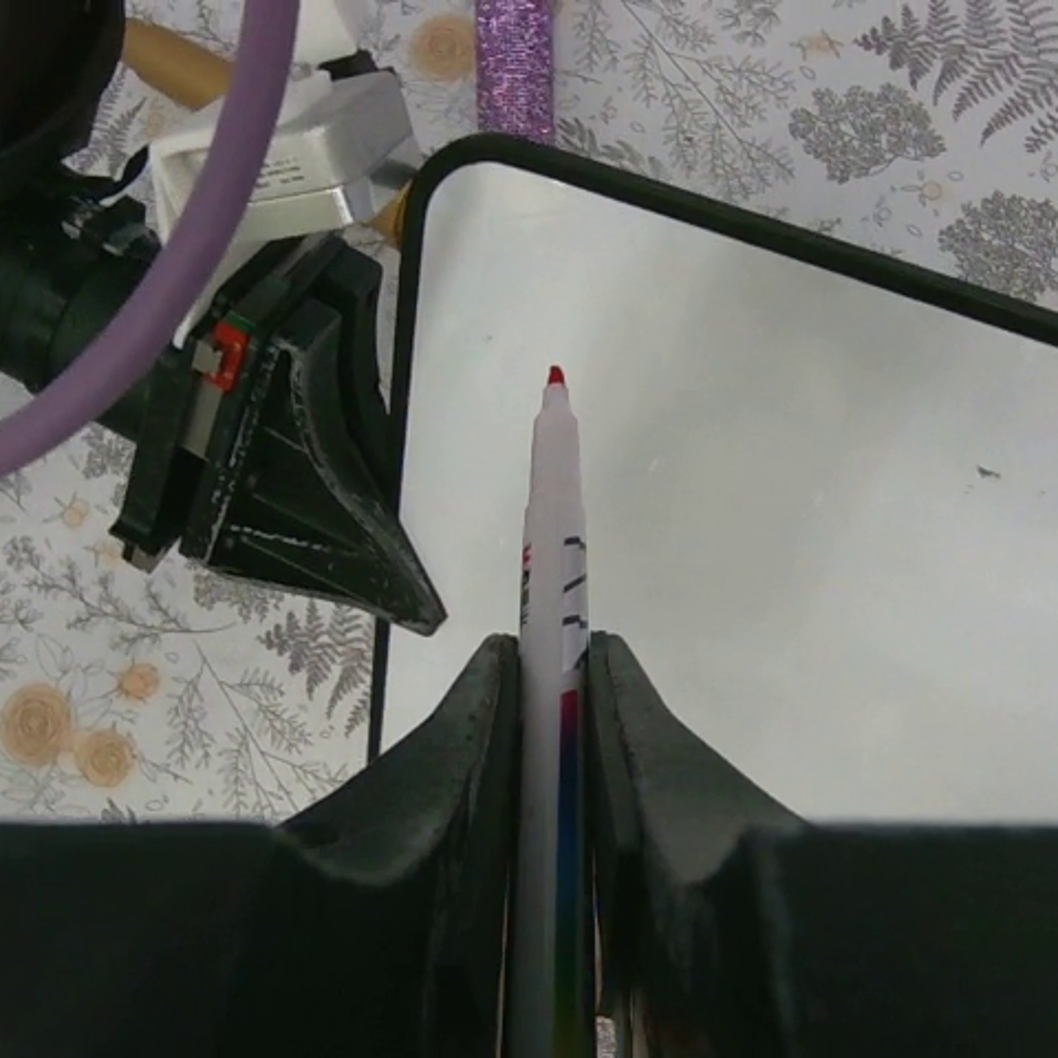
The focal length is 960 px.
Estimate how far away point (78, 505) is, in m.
0.481
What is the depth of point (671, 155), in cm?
47.8
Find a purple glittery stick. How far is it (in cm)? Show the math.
Pixel: (519, 82)
Endpoints: (477, 71), (552, 71)
Size in the image = 552 - 477 = 75 px
Physical size ≈ 3.7 cm
Depth = focal length * physical size / size in the image = 960 * 3.7 / 75 = 47.4 cm
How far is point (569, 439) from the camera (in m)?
0.167
